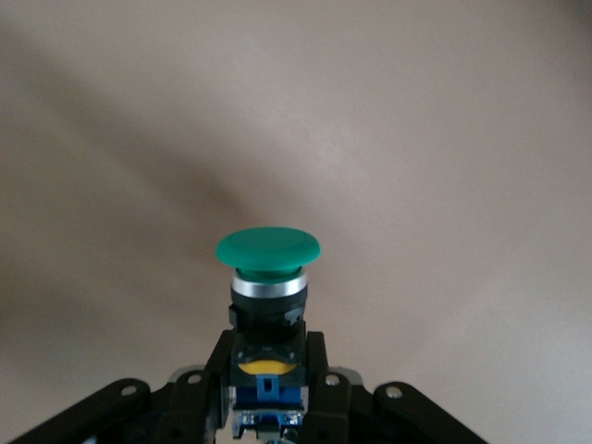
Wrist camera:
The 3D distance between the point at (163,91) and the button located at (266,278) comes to 21.7 centimeters.
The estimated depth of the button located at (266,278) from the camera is 13.3 centimeters.
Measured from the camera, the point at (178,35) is 27.4 centimeters away.
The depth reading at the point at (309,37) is 28.2 centimeters.
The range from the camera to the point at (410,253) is 32.9 centimeters.
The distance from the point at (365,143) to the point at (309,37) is 9.6 centimeters.
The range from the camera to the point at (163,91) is 28.2 centimeters.
